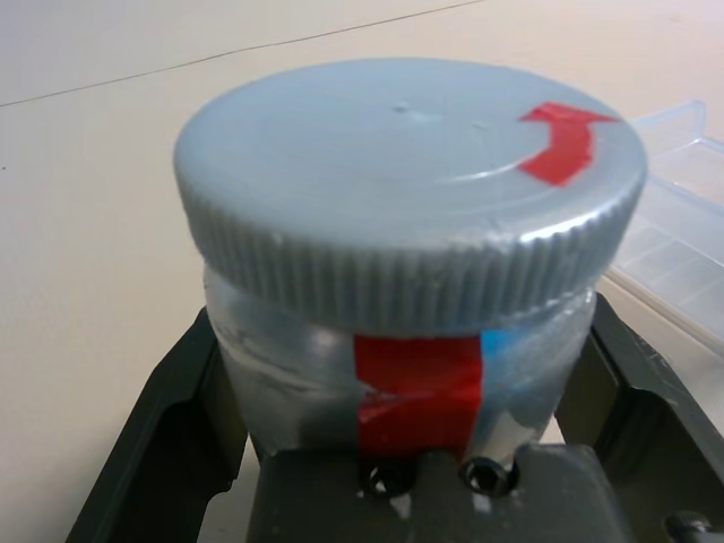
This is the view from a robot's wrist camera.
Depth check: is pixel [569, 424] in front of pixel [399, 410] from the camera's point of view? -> No
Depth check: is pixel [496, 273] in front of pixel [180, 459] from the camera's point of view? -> Yes
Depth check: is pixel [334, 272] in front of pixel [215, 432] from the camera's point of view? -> Yes
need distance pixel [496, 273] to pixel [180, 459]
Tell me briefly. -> About 6.4 cm, straight-line.
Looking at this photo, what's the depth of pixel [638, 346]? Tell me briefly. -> Roughly 8.3 cm from the viewpoint.
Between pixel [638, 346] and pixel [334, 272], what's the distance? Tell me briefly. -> Roughly 6.5 cm.
